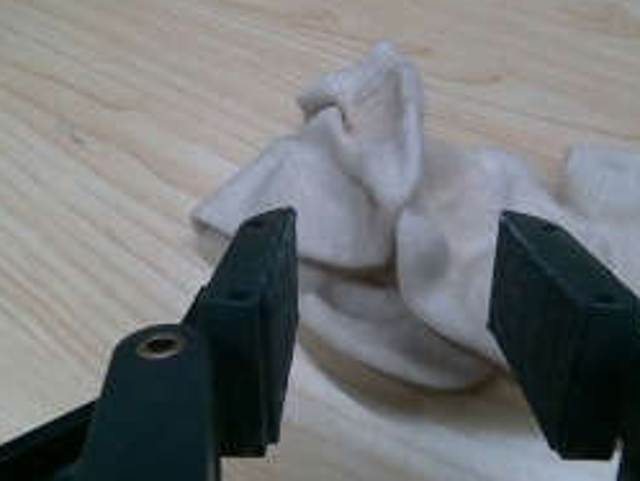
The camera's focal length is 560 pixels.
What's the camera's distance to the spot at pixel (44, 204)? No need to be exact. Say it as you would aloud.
Twenty centimetres.
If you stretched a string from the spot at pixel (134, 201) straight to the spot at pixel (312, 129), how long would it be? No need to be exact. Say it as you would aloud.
Seven centimetres.
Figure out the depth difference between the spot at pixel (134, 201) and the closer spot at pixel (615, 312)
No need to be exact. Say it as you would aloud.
Thirteen centimetres.
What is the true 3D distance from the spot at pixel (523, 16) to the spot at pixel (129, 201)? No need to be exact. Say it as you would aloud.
Nineteen centimetres.
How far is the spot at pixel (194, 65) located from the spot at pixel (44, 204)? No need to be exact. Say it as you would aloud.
Eight centimetres.
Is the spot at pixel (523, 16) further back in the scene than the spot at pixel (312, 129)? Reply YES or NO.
YES.
